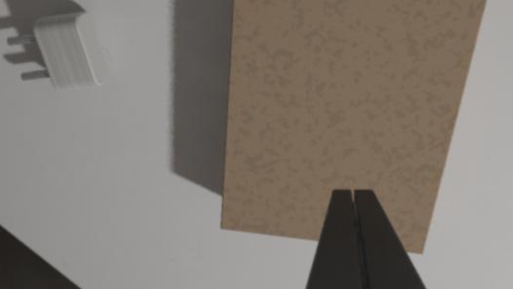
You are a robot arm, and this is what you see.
Input: How should I move, left or right, to get my gripper in line with the charger?
Output: left
Input: how far is the box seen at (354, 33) off the gripper line vertically in the hand cam
Use cm.
Output: up: 1.0 cm
Input: Are my finger tips less than 8 cm off from pixel (249, 210)?
Output: nope
Input: How far must the end effector move forward until its tips are level with the box? Use cm.
Output: around 11.5 cm
Input: Along the direction of approach, how far does the charger lie ahead of the tips? Use cm.
Output: around 13.3 cm
